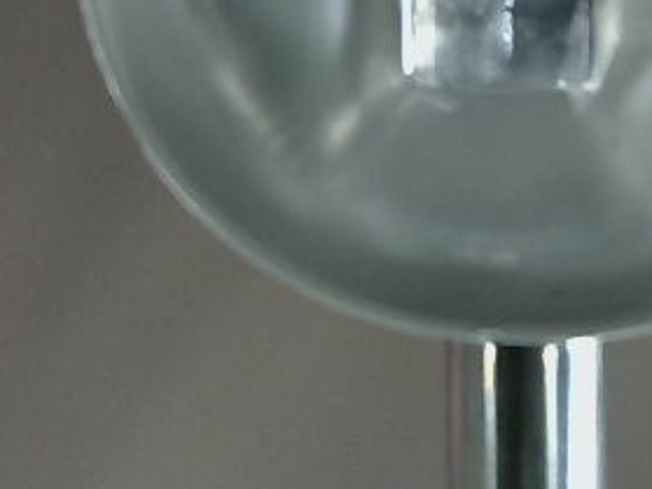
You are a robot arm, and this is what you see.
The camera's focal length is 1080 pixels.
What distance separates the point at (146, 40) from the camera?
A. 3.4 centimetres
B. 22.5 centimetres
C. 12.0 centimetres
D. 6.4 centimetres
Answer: C
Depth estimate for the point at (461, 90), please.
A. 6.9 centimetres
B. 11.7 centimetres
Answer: B
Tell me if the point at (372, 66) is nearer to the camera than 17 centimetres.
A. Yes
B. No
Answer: A
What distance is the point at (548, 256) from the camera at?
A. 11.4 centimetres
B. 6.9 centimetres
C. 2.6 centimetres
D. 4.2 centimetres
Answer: A
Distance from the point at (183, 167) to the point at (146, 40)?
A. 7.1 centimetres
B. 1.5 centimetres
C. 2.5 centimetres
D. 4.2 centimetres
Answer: B
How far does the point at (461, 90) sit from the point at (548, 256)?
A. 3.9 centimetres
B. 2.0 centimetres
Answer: B
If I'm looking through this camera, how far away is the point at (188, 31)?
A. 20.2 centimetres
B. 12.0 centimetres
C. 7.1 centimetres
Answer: B
